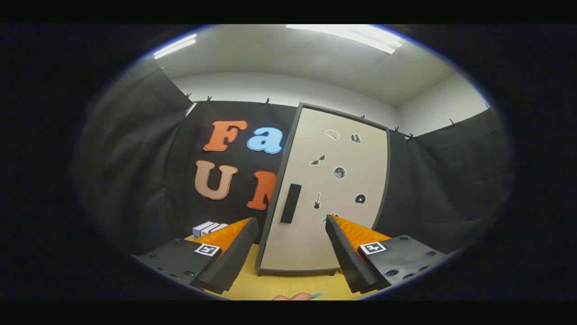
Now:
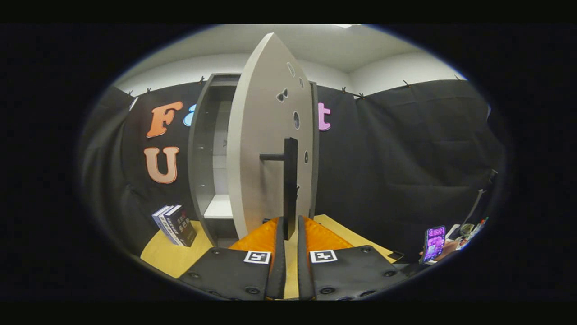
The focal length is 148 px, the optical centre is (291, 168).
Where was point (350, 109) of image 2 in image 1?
[401, 150]
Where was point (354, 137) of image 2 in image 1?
[401, 178]
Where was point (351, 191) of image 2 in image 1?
[391, 228]
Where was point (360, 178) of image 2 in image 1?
[401, 216]
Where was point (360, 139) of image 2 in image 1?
[406, 180]
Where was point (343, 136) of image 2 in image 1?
[393, 177]
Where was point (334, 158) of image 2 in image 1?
hidden
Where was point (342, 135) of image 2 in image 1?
[393, 176]
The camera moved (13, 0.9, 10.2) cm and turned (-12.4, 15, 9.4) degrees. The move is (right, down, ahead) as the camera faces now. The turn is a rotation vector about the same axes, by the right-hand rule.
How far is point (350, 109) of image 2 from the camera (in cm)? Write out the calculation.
In image 1: (401, 150)
Lens distortion: too large to triangulate
Estimated depth ≈ 104.6 cm
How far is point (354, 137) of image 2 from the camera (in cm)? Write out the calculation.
In image 1: (401, 178)
Lens distortion: too large to triangulate
Estimated depth ≈ 106.5 cm
